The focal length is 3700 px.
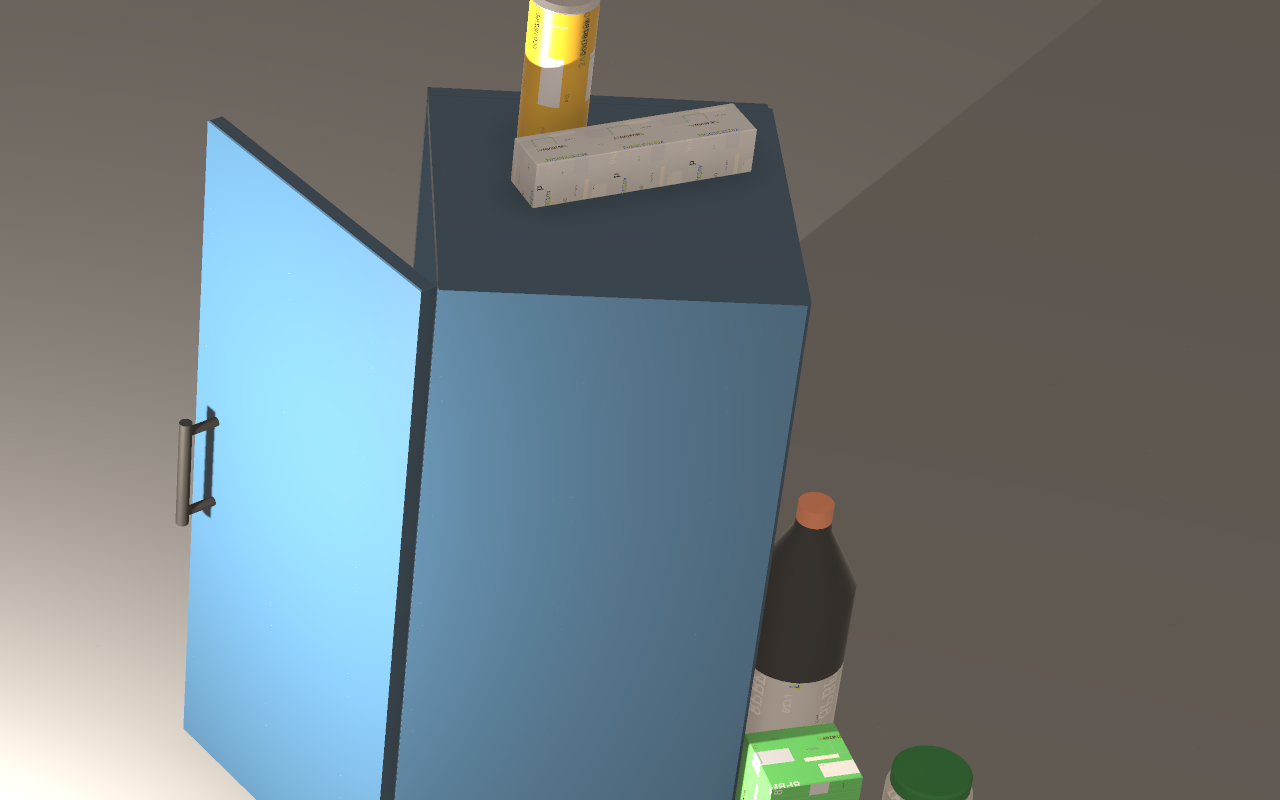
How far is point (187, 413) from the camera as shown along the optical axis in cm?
358.1

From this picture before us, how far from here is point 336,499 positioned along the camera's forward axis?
9.423 feet

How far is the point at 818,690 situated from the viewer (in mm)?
3105

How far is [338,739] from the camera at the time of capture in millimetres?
2988

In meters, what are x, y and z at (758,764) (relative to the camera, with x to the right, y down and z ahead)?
(0.094, 0.291, 2.948)

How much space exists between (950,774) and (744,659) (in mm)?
278

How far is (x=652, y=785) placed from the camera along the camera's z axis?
2980mm

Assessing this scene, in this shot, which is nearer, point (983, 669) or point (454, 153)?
point (454, 153)

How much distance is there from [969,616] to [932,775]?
1.237 ft

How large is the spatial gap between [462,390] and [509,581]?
185mm

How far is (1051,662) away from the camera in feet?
11.16

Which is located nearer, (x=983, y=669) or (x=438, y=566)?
(x=438, y=566)

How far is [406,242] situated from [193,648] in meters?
0.83

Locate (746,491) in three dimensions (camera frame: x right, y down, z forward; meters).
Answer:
(0.081, 0.070, 2.814)

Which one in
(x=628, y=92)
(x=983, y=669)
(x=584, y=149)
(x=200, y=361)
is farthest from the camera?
(x=628, y=92)

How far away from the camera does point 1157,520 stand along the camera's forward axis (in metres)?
3.60

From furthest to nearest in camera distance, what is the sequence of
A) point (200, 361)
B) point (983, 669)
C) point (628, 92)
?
point (628, 92), point (983, 669), point (200, 361)

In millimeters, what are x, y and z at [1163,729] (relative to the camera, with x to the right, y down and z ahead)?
(473, 298, 3339)

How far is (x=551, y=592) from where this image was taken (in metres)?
2.86

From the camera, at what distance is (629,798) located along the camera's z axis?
2.99 meters

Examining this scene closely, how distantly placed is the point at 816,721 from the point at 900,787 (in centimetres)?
9.7

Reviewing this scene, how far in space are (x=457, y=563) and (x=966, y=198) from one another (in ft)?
4.47
